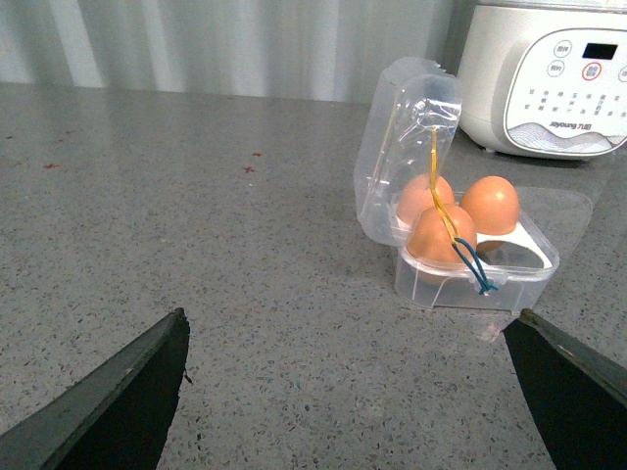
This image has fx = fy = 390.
For the spot at pixel (293, 105) versus the spot at pixel (133, 352), the deeper object is the spot at pixel (293, 105).
Along the camera's viewing axis, the box @ (477, 284) is 227 mm out.
The spot at pixel (75, 61) has a depth from the camera of 691 mm.
The nearer to the camera, of the spot at pixel (114, 379) and the spot at pixel (412, 144), is the spot at pixel (114, 379).
The range from the camera to the spot at pixel (436, 104) is 204 mm.
The camera is separated from the spot at pixel (170, 50) by 679 mm.
The direct distance between the spot at pixel (170, 50) and the box @ (477, 284) works out to 672 mm.
